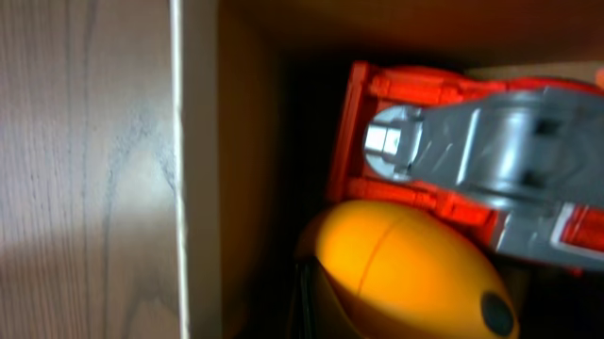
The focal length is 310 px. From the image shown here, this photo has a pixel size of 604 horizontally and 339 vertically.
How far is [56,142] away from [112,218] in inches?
2.49

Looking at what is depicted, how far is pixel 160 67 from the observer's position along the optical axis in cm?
17.2

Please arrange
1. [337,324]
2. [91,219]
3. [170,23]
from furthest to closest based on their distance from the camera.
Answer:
[91,219] → [170,23] → [337,324]

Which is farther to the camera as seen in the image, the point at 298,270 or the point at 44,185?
the point at 44,185

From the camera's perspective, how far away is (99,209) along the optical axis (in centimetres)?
19.0

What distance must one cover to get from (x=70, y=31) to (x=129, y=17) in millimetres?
44

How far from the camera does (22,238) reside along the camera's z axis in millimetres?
208

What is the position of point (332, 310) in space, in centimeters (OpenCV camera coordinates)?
(0.7, 3.0, 6.5)

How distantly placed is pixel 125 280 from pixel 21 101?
137 millimetres

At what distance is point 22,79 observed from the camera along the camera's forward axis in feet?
0.65

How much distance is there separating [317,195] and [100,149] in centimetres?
13.8

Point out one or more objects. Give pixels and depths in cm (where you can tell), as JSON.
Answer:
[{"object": "wooden table", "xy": [85, 169], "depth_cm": 19.1}, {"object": "yellow egg-shaped toy", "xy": [396, 268]}]

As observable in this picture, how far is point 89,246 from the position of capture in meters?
0.20

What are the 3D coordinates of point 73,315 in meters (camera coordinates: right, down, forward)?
(-0.151, 0.099, 0.202)

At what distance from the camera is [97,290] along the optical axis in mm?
196

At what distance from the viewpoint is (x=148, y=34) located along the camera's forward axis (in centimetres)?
17.3

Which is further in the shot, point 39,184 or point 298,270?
point 39,184

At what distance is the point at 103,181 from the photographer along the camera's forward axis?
188 millimetres
